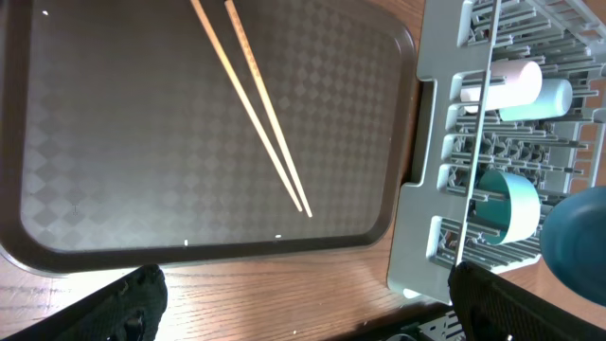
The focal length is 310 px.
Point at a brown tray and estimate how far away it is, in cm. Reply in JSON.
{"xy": [139, 174], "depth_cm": 26.6}
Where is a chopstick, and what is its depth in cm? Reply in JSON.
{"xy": [289, 165], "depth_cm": 34.6}
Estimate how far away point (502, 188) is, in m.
0.444
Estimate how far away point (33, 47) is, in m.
0.218
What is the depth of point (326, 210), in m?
0.382
